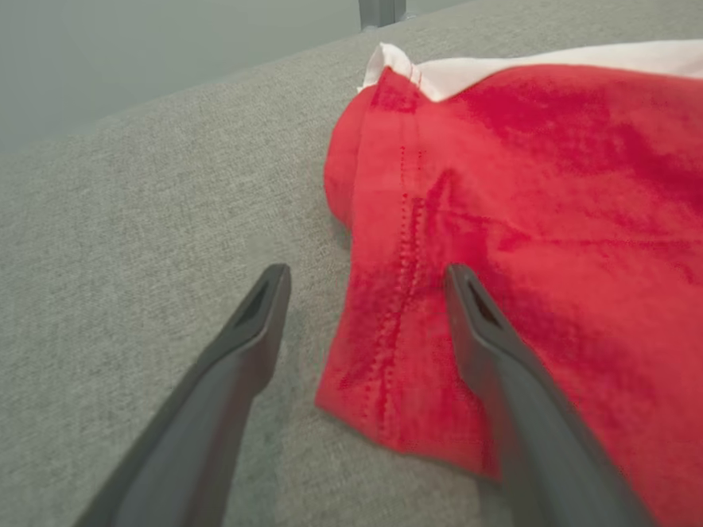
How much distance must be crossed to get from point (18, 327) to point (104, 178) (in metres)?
0.075

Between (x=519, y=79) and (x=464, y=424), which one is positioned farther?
(x=519, y=79)

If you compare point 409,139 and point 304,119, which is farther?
point 304,119

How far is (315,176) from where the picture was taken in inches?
6.03

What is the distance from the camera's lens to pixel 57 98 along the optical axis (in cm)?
42.7

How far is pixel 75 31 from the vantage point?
15.38 inches

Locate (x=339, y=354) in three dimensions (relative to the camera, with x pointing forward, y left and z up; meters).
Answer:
(0.098, 0.003, -0.023)

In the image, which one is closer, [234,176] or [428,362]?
[428,362]

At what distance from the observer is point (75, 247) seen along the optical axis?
0.475ft

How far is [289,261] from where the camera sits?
12.9cm

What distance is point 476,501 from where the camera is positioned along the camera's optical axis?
8.5 centimetres

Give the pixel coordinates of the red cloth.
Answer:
(596, 219)

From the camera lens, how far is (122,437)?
0.101 metres

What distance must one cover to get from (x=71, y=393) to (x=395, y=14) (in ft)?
1.903

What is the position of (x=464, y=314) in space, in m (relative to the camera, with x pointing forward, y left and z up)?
(0.087, -0.025, -0.011)

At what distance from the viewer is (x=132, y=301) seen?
0.126 meters

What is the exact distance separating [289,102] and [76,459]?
0.167 meters

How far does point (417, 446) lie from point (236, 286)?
0.072m
